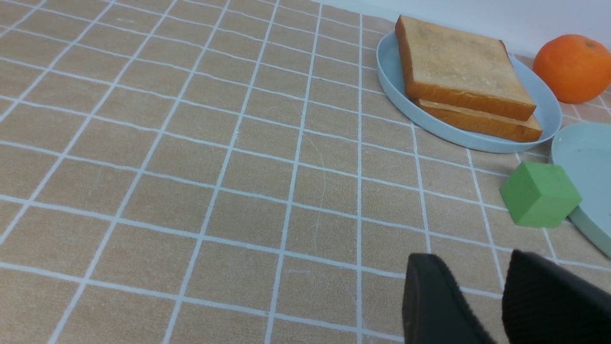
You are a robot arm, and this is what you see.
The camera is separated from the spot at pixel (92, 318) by 21 cm.
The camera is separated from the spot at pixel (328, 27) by 47 cm.
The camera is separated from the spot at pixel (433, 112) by 37 cm.
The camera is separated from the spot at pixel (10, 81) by 30 cm.
